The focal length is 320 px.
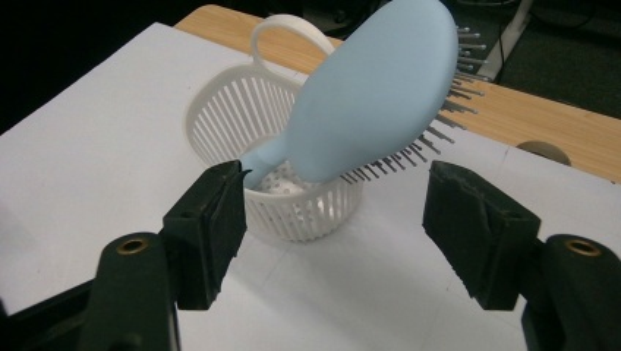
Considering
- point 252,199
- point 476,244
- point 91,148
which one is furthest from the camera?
point 91,148

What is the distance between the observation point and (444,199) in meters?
0.09

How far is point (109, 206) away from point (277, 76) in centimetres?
21.4

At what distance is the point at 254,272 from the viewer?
257 millimetres

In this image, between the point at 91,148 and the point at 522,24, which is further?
the point at 522,24

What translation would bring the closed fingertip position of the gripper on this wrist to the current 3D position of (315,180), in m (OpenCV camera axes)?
(-0.006, -0.003, 0.068)

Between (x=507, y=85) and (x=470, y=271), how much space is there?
1.43 m

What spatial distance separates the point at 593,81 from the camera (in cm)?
120.9

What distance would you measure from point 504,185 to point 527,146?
0.07 m

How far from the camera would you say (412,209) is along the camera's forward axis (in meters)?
0.27

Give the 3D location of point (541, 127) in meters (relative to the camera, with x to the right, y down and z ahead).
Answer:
(0.237, -0.048, 0.323)

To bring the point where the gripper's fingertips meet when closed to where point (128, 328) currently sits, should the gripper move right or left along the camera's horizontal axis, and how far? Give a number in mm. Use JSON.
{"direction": "left", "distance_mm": 36}

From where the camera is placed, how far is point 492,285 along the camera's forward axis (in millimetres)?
74

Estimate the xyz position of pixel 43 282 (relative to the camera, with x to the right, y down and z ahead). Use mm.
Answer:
(-233, 94, 275)

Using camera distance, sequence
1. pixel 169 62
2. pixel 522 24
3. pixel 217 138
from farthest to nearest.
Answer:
pixel 522 24, pixel 169 62, pixel 217 138

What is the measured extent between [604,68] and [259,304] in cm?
163.5

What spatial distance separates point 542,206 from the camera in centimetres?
25.7

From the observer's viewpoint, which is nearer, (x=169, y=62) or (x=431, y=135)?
(x=431, y=135)

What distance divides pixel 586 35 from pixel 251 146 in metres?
1.71

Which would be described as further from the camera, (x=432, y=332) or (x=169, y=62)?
(x=169, y=62)

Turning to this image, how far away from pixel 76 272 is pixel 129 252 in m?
0.28

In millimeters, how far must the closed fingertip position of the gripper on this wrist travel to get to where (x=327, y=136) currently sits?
53

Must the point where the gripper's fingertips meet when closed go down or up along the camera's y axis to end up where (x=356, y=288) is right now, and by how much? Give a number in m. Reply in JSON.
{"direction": "down", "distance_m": 0.079}

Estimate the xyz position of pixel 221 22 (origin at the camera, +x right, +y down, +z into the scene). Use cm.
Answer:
(-14.1, -24.4, 50.6)

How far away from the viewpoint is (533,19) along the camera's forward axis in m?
1.44

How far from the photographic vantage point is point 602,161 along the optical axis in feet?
0.97

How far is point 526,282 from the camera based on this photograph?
7.0 centimetres
